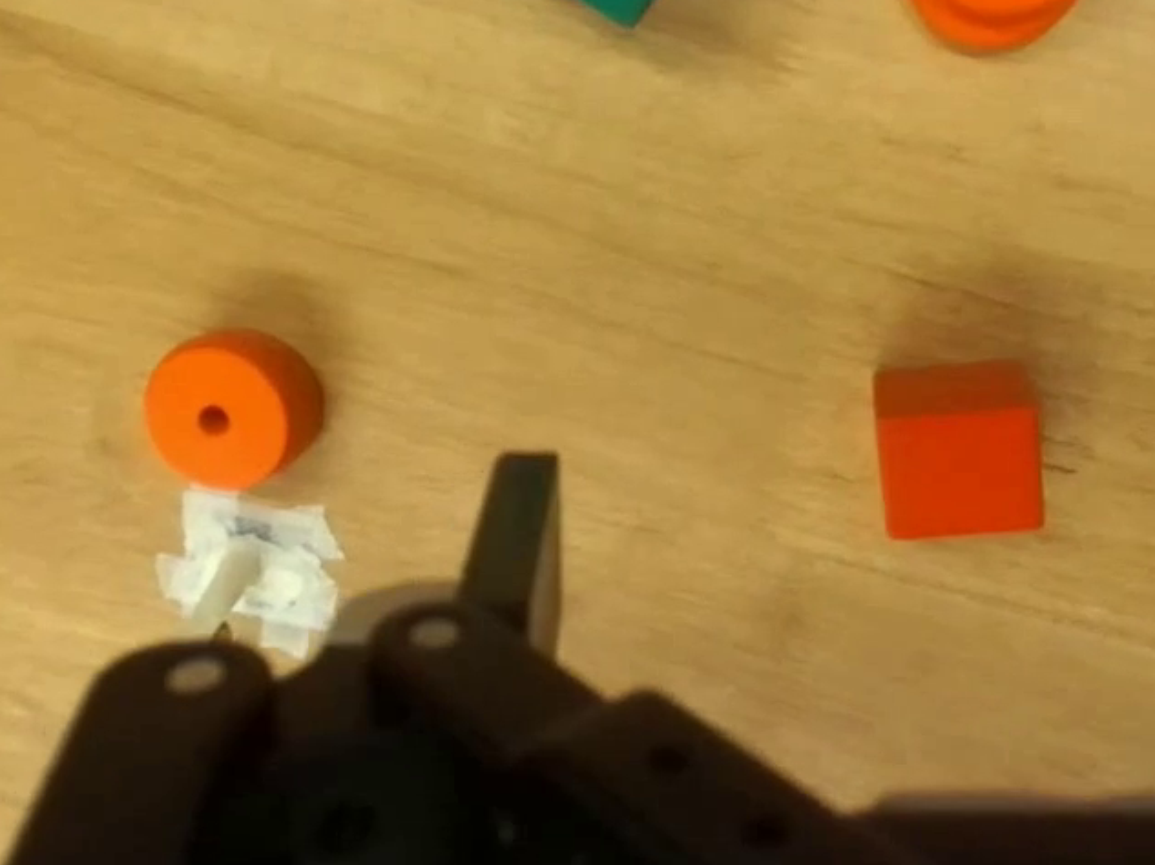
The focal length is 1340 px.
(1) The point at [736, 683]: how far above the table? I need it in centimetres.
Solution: 0.0cm
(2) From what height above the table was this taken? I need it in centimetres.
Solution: 29.6cm
